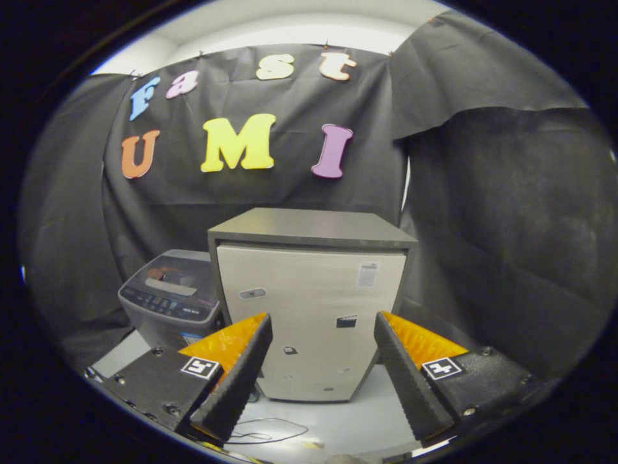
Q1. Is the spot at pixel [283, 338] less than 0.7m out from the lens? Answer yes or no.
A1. Yes.

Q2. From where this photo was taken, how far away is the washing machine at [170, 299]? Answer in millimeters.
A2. About 459mm.

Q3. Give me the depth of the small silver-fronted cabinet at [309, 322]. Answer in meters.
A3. About 0.364m.

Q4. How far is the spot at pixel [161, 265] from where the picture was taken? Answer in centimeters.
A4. About 63.2cm.

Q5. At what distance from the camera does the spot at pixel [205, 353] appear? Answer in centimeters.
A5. About 8.2cm.

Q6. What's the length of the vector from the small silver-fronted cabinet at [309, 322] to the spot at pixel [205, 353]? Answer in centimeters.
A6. About 31.4cm.

